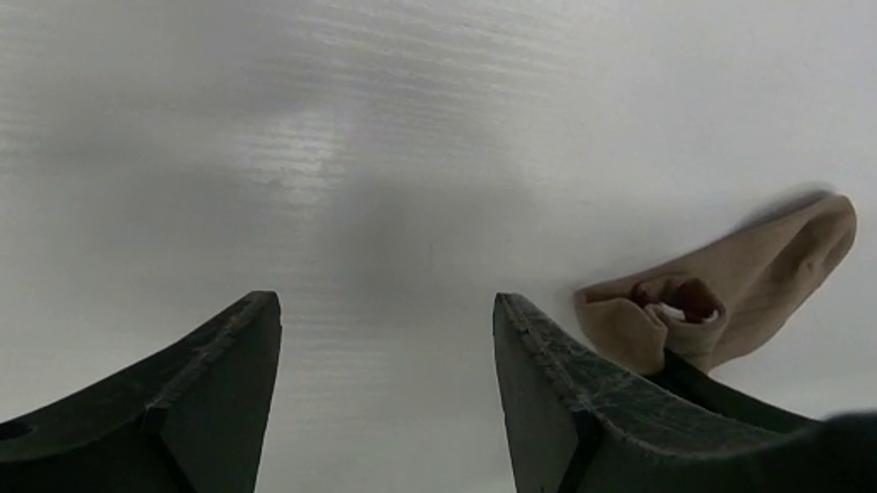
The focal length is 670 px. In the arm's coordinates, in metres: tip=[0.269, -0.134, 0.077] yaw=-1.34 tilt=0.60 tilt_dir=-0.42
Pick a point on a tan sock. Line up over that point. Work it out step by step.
Tan sock: at (709, 306)
Where the gripper would land: (307, 200)
Gap right in the picture ~ 0.169 m
Gap up in the picture ~ -0.073 m
Picture right, in the arm's axes = (cos(yaw), sin(yaw)) = (cos(-1.34), sin(-1.34)) = (0.229, -0.973)
Picture up, in the arm's axes = (-sin(yaw), cos(yaw)) = (0.973, 0.229)
Move = gap right * picture right + gap up * picture up = 0.169 * (0.229, -0.973) + (-0.073) * (0.973, 0.229) = (-0.032, -0.181) m
Target = tip + move = (0.269, -0.134) + (-0.032, -0.181) = (0.237, -0.315) m
Distance to move = sqrt((-0.032)**2 + (-0.181)**2) = 0.184 m
Already lined up (within 0.02 m)? 0.184 >= 0.02, so no
